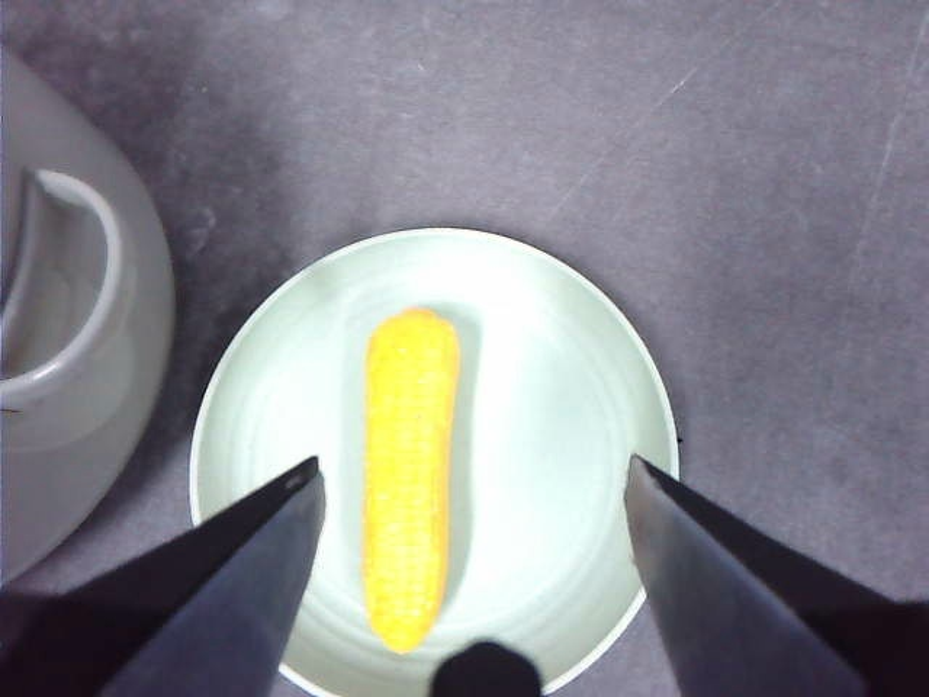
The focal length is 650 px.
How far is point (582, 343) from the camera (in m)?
0.296
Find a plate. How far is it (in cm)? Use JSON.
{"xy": [581, 378], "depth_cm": 29.6}
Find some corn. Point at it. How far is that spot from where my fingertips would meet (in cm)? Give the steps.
Where the fingertips would meet: pixel (475, 472), depth ~ 13.4 cm
Corn: pixel (408, 472), depth ~ 25.5 cm
Forward = object depth - fingertip depth = 25.5 - 13.4 = 12.1 cm
Right of the fingertips ~ -2.6 cm
Down from the fingertips ~ 2.3 cm
Straight-line distance = sqrt(forward**2 + right**2 + down**2) = sqrt(12.1**2 + (-2.6)**2 + 2.3**2) = 12.6 cm
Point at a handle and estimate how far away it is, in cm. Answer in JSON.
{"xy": [58, 291], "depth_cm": 20.0}
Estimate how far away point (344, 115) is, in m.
0.343
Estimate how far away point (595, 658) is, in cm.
25.0
